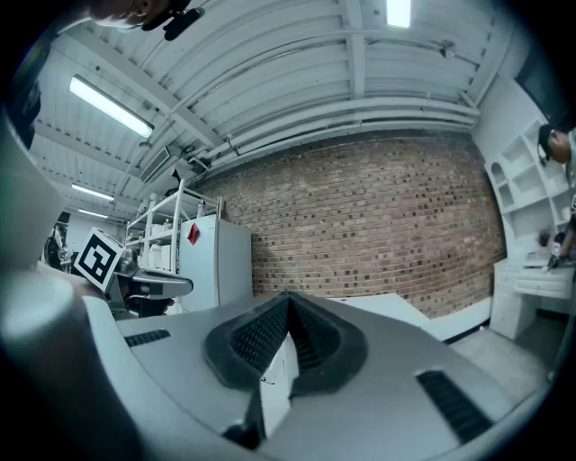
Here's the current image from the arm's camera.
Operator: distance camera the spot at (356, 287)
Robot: It's 1113 mm away.
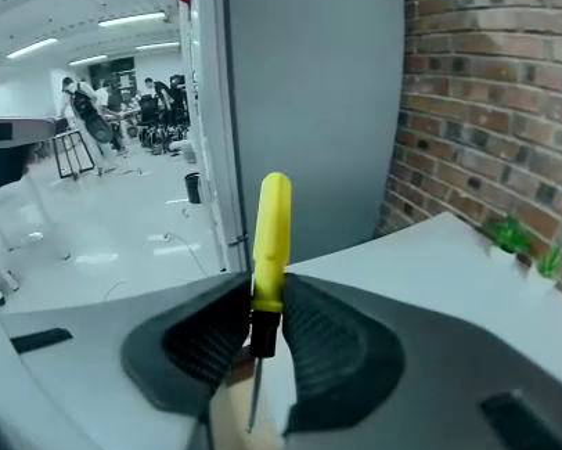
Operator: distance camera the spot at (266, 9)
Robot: It's 257 mm away.
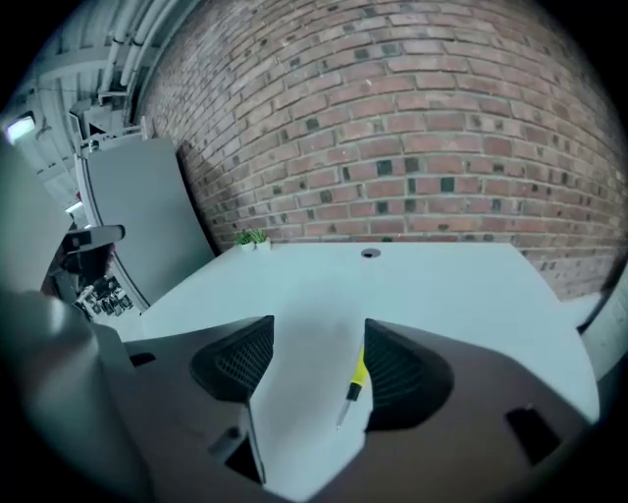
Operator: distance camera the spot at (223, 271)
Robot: It's 537 mm away.
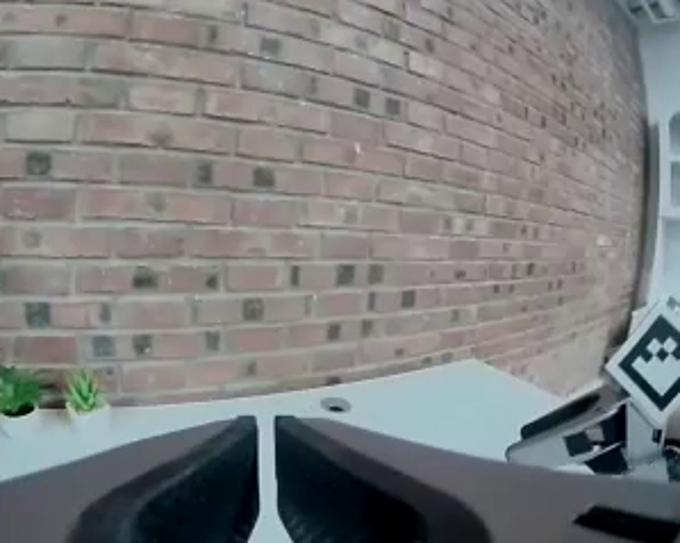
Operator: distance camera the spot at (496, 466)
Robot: It's 77 mm away.
